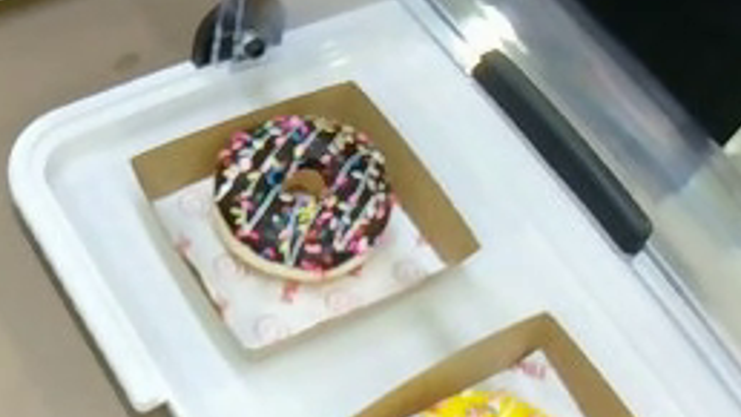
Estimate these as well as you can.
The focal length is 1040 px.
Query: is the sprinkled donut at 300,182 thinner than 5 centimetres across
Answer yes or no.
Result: No.
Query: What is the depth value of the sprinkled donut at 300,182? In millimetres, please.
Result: About 530 millimetres.
